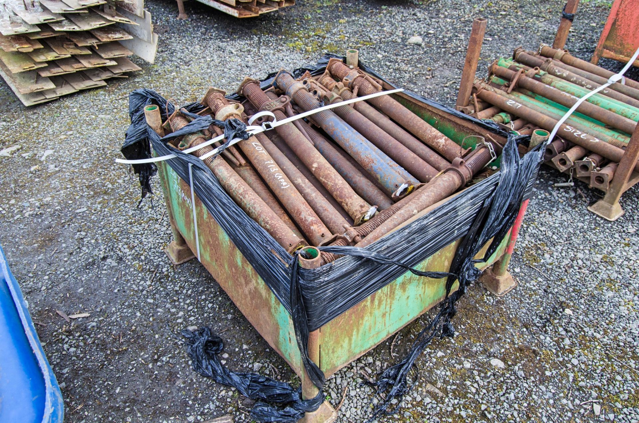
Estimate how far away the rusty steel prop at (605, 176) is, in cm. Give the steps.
Endpoints: (613, 162), (601, 190)
Physical size ≈ 30.0 cm
Size in pixels = √((613 - 601)² + (190 - 162)²) = 30 px
Focal length ≈ 410 px
Depth = focal length × physical size / size in pixels = 410 × 30.0 / 30 = 410.0 cm
